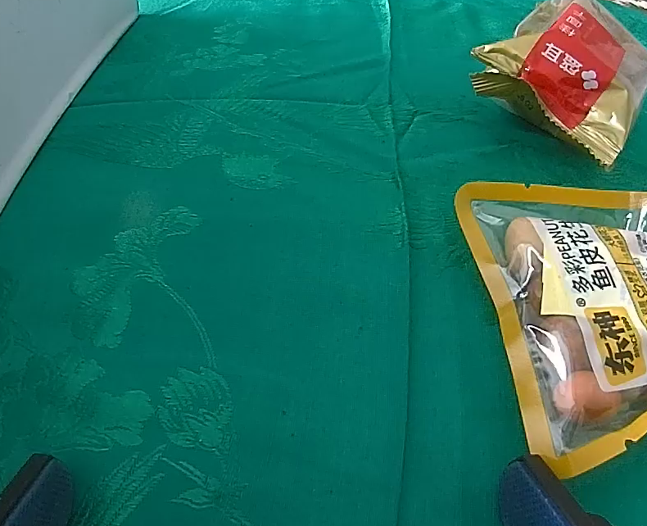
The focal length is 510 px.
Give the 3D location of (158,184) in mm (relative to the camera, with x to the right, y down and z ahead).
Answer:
(-59, -29, 174)

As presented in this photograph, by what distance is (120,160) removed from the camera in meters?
0.18

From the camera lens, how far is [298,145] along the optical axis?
0.19 metres

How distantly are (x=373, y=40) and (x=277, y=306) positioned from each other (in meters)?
0.19

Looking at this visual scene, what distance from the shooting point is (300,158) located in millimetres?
187

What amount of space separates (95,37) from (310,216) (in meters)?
0.17

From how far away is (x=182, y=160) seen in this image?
183mm

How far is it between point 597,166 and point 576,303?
0.11 m

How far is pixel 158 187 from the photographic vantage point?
17.2cm

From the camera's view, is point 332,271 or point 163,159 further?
point 163,159

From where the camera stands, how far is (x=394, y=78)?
236mm

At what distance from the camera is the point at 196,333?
0.13 m

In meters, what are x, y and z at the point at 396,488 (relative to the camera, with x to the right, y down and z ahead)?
(0.018, 0.052, 0.108)

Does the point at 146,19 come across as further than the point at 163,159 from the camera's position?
Yes

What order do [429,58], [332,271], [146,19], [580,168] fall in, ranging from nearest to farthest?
[332,271], [580,168], [429,58], [146,19]

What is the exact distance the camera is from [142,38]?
0.869 feet

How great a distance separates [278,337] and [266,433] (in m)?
0.03

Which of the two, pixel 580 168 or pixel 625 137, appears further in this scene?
pixel 580 168

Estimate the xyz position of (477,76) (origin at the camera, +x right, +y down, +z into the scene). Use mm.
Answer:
(65, -79, 195)

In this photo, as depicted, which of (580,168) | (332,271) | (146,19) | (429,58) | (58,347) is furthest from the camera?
(146,19)

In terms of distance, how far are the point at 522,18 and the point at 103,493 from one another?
0.39 meters

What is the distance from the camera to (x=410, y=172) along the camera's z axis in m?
0.18

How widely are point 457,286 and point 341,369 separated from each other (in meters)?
0.05
